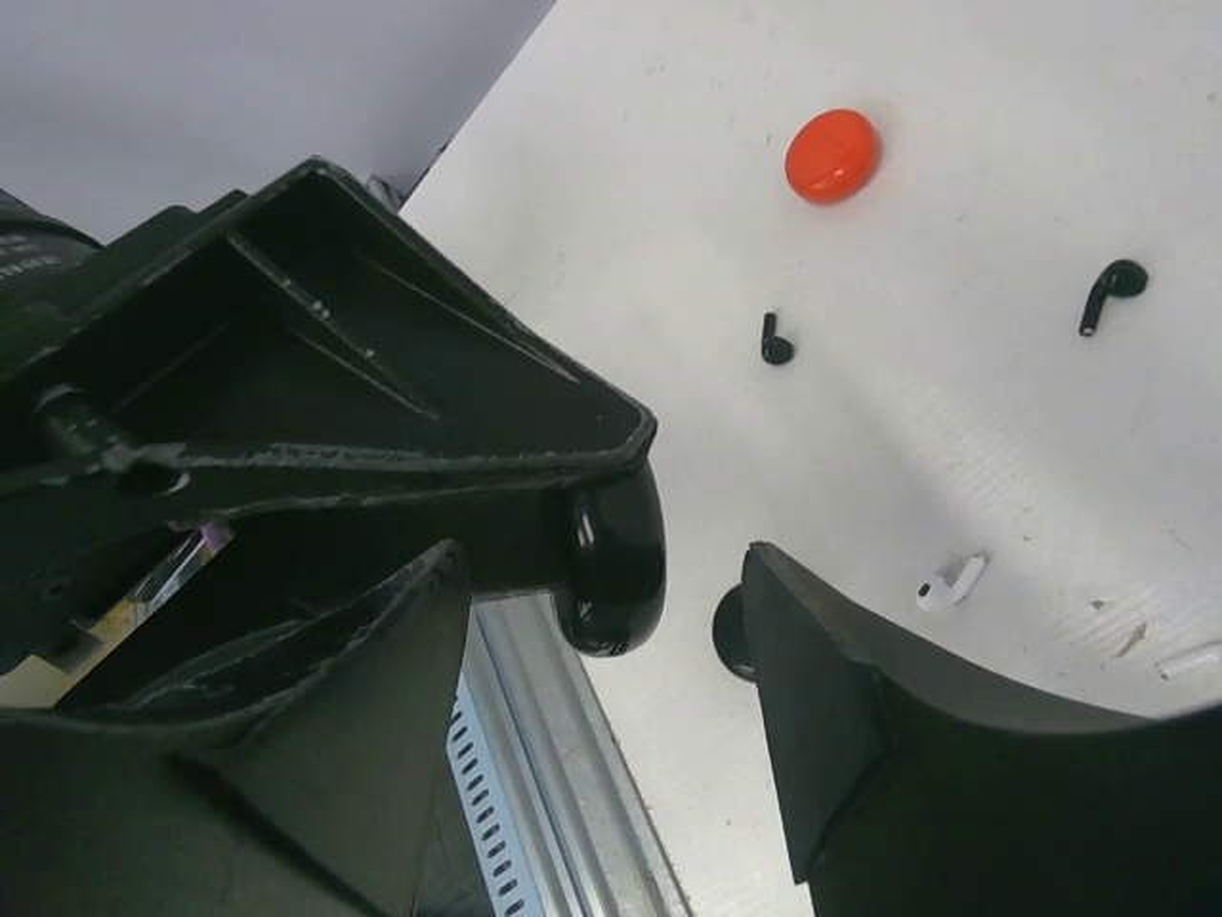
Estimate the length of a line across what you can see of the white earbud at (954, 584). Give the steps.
Actual span ≈ 3.1 cm
Edges: (917, 603), (983, 570)
Apparent span = sqrt((983 - 917)^2 + (603 - 570)^2) = 74 px
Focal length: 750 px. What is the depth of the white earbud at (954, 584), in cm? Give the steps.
Distance from the camera = focal length * actual span / apparent span = 750 * 3.1 / 74 = 31.4 cm
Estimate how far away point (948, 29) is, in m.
0.38
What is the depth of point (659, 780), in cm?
38.6
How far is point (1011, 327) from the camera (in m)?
0.33
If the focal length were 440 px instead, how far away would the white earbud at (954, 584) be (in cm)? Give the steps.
Distance from the camera = focal length * actual span / apparent span = 440 * 3.1 / 74 = 18.4 cm
